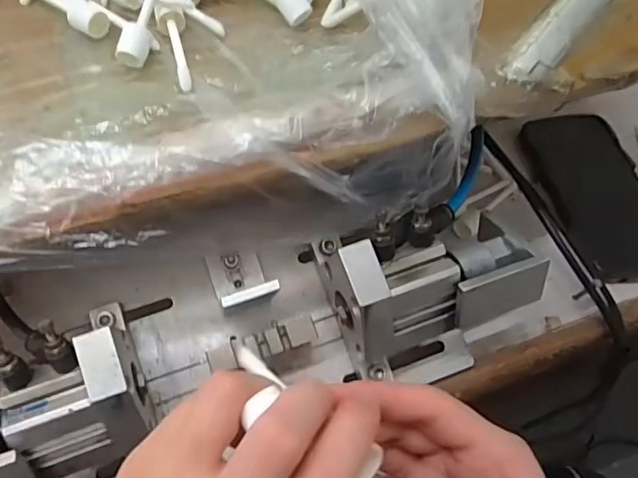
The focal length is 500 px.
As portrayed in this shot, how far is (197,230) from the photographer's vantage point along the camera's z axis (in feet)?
1.114

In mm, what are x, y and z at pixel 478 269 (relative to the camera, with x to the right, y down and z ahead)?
(100, 20, 336)

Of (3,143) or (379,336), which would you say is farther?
(379,336)

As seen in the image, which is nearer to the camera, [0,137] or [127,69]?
[0,137]

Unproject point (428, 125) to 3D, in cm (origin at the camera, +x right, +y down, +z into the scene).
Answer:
(5.6, -5.9, 27.3)

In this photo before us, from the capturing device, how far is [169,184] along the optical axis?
24.9cm

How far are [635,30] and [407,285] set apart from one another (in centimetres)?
22.0

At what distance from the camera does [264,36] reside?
341mm

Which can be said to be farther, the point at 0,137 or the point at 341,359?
the point at 341,359

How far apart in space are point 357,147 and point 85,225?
0.478 feet

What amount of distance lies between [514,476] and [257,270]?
197mm

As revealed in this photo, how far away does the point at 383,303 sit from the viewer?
0.299m

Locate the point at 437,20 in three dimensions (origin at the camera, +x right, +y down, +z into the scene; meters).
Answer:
(0.061, -0.117, 0.280)

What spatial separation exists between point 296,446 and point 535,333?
0.307m

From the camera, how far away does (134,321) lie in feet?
1.081

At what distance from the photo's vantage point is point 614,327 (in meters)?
0.393

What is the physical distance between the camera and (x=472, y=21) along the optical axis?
27.6cm

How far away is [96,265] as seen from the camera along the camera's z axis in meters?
0.326

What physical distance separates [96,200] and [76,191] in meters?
0.010

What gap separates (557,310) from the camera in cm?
41.2

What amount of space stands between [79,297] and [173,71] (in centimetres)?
16.1

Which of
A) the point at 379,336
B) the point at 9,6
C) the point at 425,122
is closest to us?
the point at 425,122

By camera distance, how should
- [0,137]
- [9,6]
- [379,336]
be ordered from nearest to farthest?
[0,137], [379,336], [9,6]
